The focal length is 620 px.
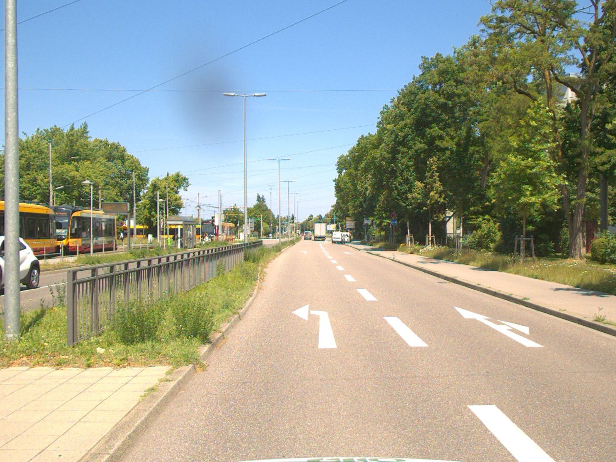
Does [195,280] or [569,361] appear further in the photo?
[195,280]

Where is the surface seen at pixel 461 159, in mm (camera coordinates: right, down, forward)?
(8253, -3677, 33183)

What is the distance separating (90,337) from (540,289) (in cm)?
1204

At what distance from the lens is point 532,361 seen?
752cm

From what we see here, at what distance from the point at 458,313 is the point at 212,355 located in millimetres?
6163

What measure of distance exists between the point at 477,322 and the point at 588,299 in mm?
4171

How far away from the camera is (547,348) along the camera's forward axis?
8414 millimetres

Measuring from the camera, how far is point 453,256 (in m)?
32.5

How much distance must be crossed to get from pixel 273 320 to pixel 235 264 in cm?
1176

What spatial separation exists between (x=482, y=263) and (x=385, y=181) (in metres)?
49.8

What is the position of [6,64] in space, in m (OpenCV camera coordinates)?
(-3.67, -1.93, 7.66)

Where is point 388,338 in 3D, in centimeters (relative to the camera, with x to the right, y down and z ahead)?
(121, 154, 933)

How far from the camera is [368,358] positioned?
25.4 feet

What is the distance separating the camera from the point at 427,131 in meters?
50.7

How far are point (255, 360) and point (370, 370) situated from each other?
4.88 ft

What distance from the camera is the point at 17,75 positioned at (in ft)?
25.2

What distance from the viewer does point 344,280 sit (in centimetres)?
2102

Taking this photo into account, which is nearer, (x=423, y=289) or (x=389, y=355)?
(x=389, y=355)

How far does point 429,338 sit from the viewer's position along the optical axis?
30.3 ft

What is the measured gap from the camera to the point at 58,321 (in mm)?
9386

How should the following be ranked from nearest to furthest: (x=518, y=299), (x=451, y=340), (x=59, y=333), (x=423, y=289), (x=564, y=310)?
1. (x=59, y=333)
2. (x=451, y=340)
3. (x=564, y=310)
4. (x=518, y=299)
5. (x=423, y=289)

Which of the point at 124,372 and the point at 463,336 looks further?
the point at 463,336

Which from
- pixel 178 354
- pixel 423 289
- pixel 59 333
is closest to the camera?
pixel 178 354
